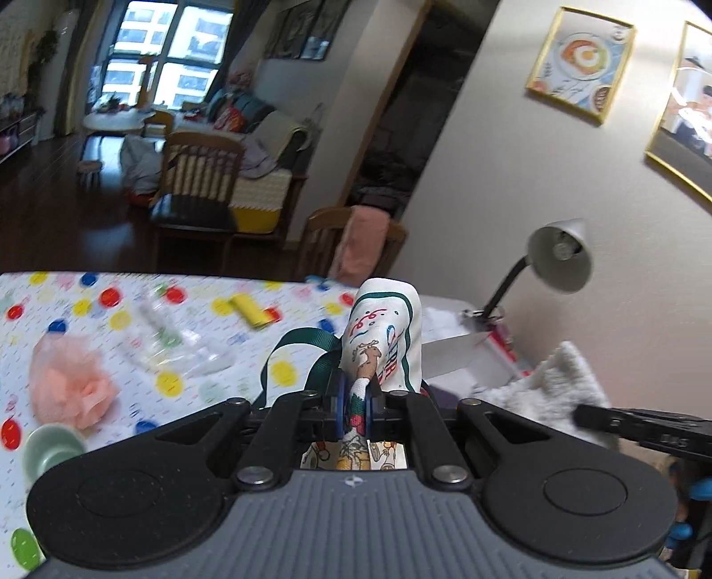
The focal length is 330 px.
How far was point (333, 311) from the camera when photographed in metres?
0.684

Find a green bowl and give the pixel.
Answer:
(49, 450)

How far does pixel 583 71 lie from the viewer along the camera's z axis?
61.4 cm

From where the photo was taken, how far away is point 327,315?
662 mm

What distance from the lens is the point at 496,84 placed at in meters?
0.897

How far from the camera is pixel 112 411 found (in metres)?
0.323

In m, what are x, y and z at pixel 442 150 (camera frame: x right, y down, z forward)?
(0.337, -0.537, 1.125)

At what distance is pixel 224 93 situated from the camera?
3334 mm

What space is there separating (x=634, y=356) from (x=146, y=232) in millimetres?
2457

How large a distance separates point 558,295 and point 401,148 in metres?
3.279

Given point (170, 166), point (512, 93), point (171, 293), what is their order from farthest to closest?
point (170, 166)
point (512, 93)
point (171, 293)

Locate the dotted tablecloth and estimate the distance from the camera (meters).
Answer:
[231, 352], 0.493 meters

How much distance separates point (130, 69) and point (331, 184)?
136.94 inches

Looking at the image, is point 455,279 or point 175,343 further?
point 455,279

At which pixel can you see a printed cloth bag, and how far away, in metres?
[387,338], 0.144 metres

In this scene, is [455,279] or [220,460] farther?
[455,279]

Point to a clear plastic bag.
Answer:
(164, 338)

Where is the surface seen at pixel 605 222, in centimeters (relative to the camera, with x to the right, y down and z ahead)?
(65.4, -18.9, 66.0)

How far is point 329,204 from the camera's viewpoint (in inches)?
88.96

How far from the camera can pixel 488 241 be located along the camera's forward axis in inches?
38.86

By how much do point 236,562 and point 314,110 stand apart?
2.345 meters

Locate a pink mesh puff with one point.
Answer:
[71,387]
